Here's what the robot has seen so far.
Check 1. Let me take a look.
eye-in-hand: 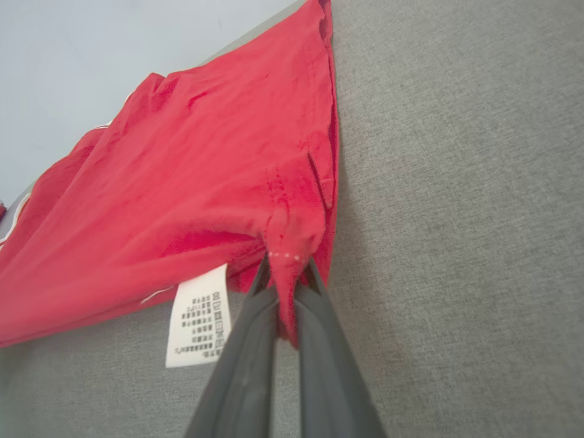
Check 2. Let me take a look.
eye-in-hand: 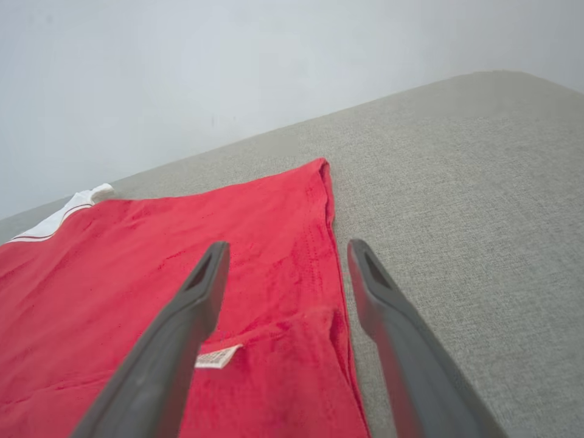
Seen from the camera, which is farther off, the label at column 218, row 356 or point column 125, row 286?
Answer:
point column 125, row 286
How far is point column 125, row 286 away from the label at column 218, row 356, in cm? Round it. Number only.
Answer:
13
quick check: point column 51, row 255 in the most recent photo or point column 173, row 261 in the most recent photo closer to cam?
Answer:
point column 173, row 261 in the most recent photo
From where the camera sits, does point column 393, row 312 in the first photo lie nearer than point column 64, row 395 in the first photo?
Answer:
Yes
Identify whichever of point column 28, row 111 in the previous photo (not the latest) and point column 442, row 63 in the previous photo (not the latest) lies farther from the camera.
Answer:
point column 28, row 111 in the previous photo (not the latest)
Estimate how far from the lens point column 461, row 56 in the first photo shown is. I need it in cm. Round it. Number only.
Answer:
17
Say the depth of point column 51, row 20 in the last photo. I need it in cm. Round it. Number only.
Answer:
52
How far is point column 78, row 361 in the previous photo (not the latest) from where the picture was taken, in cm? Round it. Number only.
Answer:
20
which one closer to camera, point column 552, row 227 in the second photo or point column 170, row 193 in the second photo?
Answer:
point column 552, row 227 in the second photo
